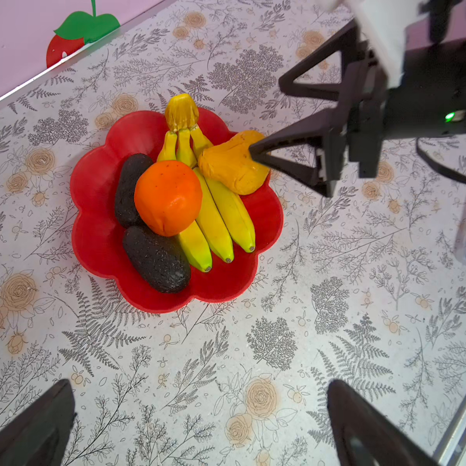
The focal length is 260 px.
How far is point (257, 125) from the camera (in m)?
0.41
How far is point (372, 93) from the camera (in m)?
0.17
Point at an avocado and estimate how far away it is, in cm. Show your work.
Location: (155, 253)
Opposite edges: (140, 226), (177, 291)
Size in pixels = sqrt((177 - 140)^2 + (291 - 226)^2) = 75 px
True size ≈ 8.1 cm
Distance = focal length * true size / size in pixels = 260 * 8.1 / 75 = 28.1 cm
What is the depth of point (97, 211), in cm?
31.8
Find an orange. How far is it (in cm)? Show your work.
Location: (168, 186)
Opposite edges: (146, 170), (191, 222)
Size in pixels = sqrt((191 - 146)^2 + (222 - 170)^2) = 69 px
True size ≈ 7.2 cm
Distance = focal length * true size / size in pixels = 260 * 7.2 / 69 = 27.1 cm
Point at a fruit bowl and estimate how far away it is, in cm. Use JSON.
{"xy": [137, 131], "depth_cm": 34.2}
